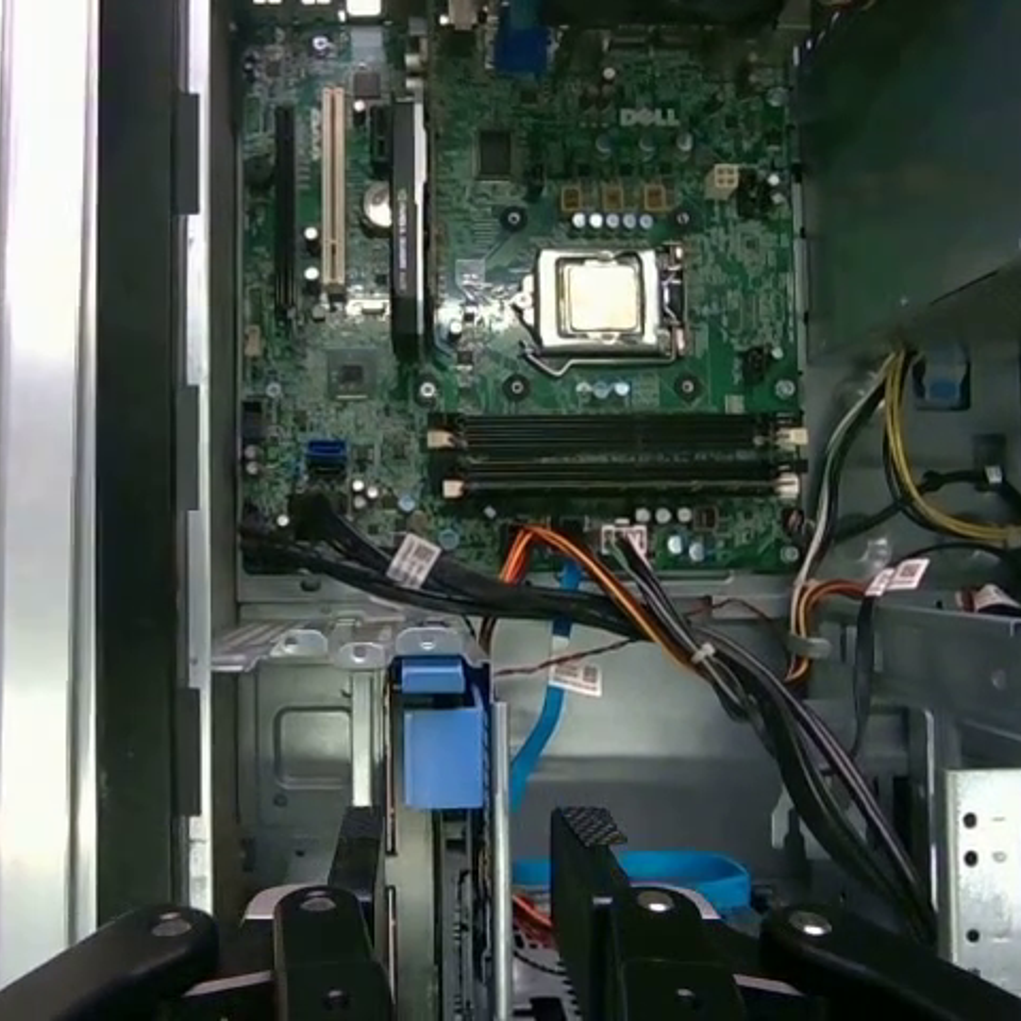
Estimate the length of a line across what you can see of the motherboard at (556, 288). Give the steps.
True span ≈ 24.4 cm
Endpoints: (243, 288), (792, 288)
Apparent span = 792 − 243 = 549 px
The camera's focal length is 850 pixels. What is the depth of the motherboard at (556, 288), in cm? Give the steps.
Depth = focal length × true span / apparent span = 850 × 24.4 / 549 = 37.8 cm
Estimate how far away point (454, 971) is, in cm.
22.9
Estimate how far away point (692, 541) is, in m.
0.37
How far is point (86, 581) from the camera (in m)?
0.38
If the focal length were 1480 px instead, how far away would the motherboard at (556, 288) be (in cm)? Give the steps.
Depth = focal length × true span / apparent span = 1480 × 24.4 / 549 = 65.8 cm
